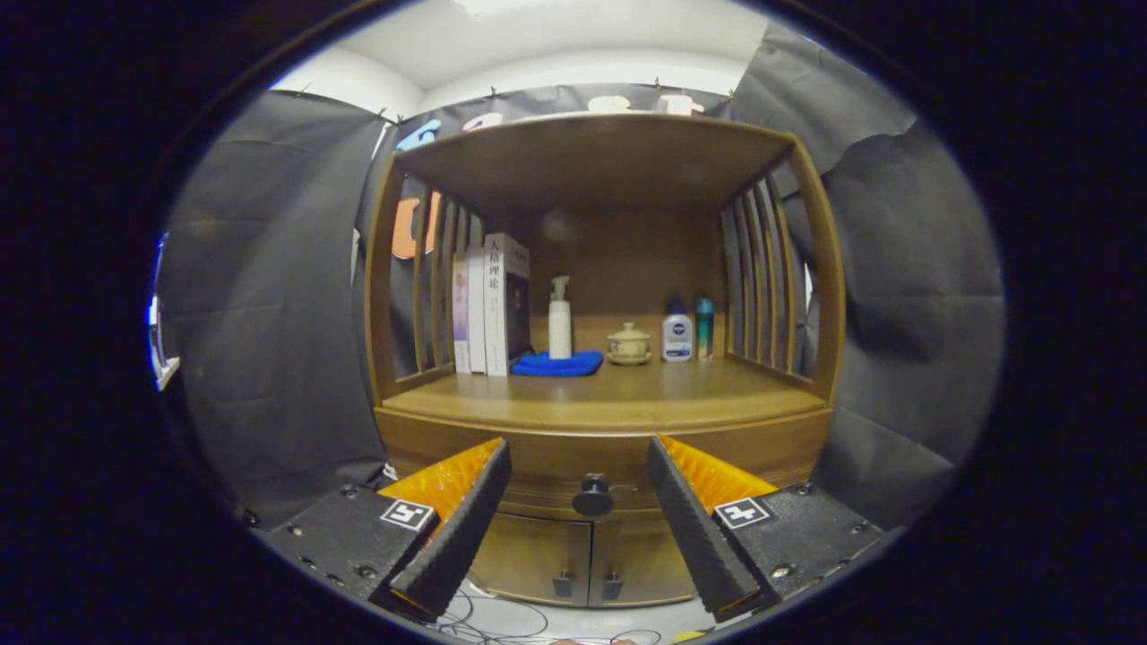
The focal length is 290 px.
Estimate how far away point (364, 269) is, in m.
0.874
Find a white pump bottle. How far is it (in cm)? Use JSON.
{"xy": [559, 305], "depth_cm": 55.5}
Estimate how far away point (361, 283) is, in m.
0.881
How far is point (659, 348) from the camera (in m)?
0.600
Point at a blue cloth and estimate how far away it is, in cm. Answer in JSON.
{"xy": [535, 364], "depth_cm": 47.5}
